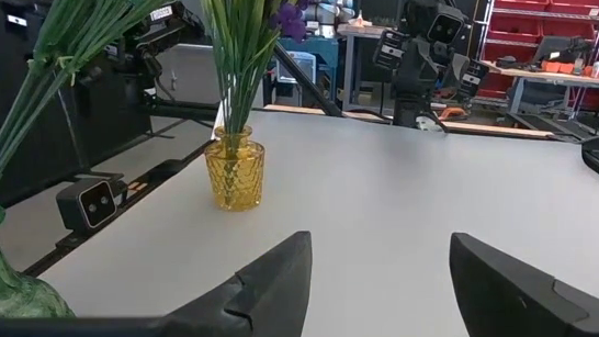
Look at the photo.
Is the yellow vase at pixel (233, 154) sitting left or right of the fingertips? left
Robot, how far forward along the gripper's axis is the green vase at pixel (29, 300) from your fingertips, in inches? 2.7
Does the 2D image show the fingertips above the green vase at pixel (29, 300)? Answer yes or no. Yes
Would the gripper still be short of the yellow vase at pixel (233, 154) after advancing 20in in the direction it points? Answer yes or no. No
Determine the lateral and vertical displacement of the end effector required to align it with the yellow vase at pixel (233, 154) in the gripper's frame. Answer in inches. left 6.0 and down 2.5
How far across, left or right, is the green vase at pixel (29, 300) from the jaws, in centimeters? left 19.3
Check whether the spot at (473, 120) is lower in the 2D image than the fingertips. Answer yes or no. No
